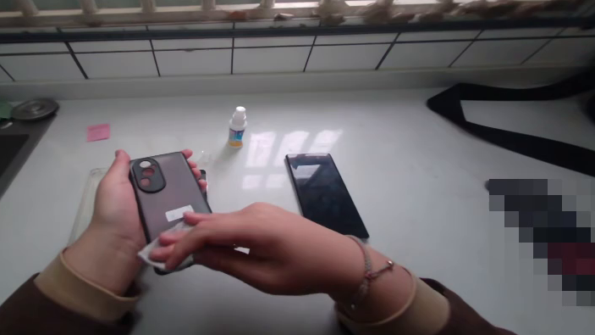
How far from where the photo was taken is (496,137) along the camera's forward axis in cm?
57.2

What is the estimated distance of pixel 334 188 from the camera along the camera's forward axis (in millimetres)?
446

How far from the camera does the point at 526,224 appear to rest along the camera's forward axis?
19.63 inches

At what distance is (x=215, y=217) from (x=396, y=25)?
1.712 feet

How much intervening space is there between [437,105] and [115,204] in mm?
617

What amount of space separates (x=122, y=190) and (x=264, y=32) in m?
0.41

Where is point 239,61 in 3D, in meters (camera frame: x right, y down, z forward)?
(-0.101, -0.267, 0.480)

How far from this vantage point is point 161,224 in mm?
275

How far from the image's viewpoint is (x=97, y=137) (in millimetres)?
421

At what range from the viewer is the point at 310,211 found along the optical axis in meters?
0.42

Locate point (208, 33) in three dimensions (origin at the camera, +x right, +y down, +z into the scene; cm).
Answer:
(-14.2, -30.2, 39.7)

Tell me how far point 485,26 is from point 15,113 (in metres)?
0.91

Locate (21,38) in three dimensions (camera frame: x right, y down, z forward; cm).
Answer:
(-45.6, -27.7, 30.0)

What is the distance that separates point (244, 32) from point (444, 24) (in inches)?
13.82

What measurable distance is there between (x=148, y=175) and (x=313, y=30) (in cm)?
42.2

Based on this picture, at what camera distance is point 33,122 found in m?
0.41

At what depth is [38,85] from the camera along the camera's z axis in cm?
40.2

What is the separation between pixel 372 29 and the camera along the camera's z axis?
484 mm
